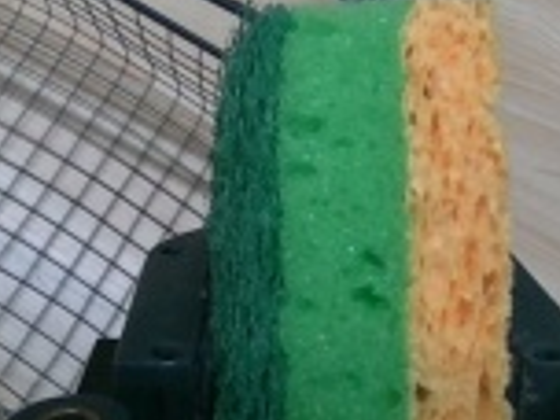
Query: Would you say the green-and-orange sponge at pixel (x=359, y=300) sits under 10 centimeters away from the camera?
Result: Yes.
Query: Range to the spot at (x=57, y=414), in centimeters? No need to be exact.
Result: Approximately 7 centimeters.
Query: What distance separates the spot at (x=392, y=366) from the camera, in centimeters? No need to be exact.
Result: Approximately 7 centimeters.
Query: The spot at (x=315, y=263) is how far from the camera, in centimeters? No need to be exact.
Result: Approximately 7 centimeters.
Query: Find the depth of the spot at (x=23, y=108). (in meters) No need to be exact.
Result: Approximately 0.34 meters.
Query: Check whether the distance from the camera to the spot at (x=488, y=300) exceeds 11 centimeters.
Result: No.
